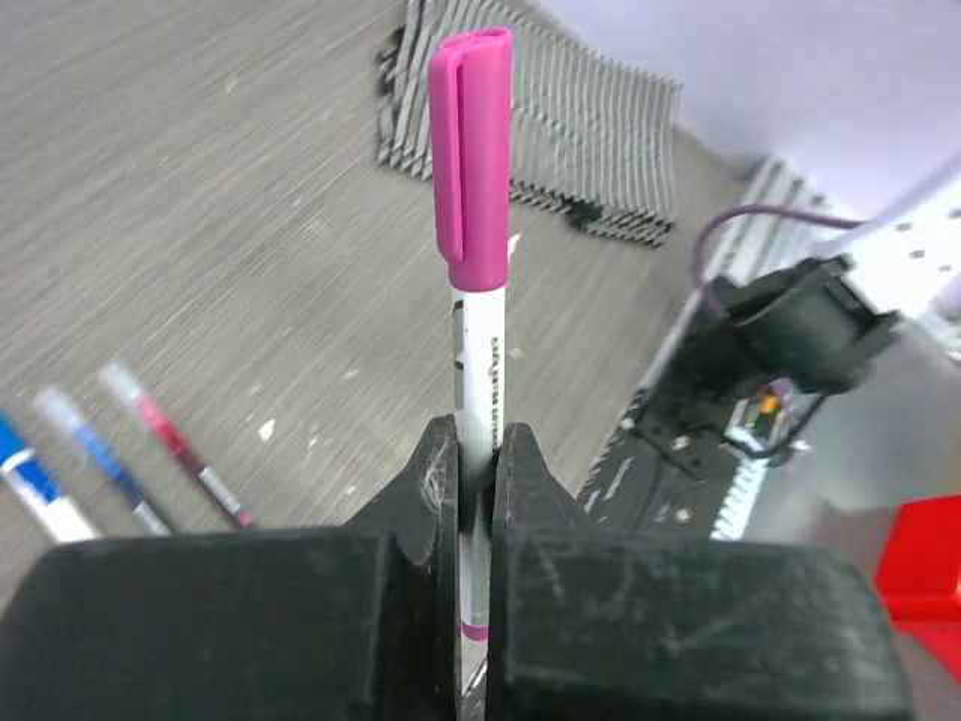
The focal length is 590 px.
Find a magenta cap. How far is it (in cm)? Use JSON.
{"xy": [469, 71], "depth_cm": 8.8}
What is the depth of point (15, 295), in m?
0.34
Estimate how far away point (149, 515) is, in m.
0.31
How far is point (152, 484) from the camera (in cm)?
32.7
